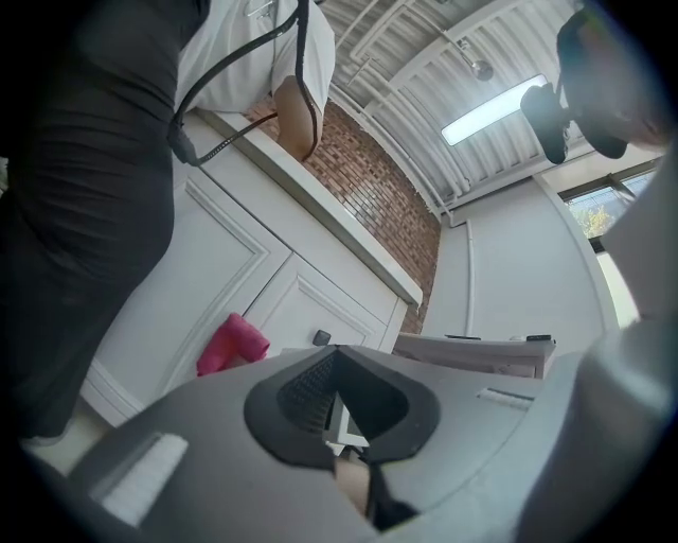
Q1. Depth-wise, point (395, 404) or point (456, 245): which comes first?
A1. point (395, 404)

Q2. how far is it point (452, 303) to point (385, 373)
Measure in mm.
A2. 1497 mm

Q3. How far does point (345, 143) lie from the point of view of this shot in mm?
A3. 1210 mm

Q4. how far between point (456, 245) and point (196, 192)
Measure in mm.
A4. 2061 mm

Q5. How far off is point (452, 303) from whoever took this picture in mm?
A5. 1194 mm

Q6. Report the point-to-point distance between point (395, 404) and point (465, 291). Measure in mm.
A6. 1547 mm

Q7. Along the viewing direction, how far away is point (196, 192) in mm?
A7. 219 mm

